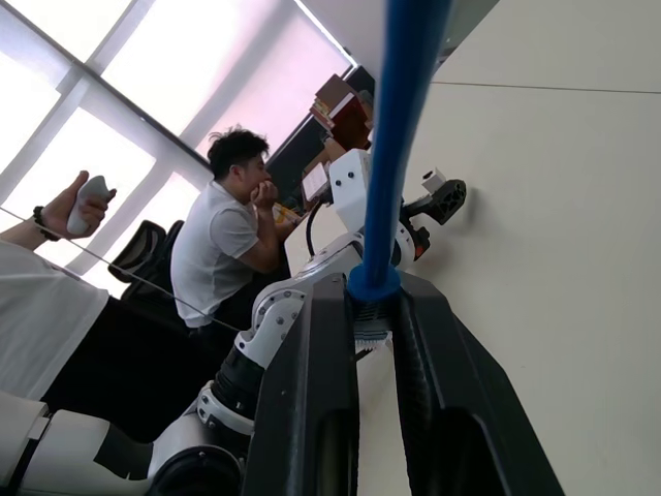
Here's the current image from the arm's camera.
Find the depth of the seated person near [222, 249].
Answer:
Around 1061 millimetres
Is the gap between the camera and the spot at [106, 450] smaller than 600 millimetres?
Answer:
Yes
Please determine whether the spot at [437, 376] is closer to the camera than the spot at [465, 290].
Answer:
Yes
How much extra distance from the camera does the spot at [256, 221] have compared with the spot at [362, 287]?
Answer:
Around 1031 millimetres
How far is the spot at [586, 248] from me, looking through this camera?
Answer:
Around 284 millimetres
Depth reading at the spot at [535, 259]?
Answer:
Around 314 millimetres
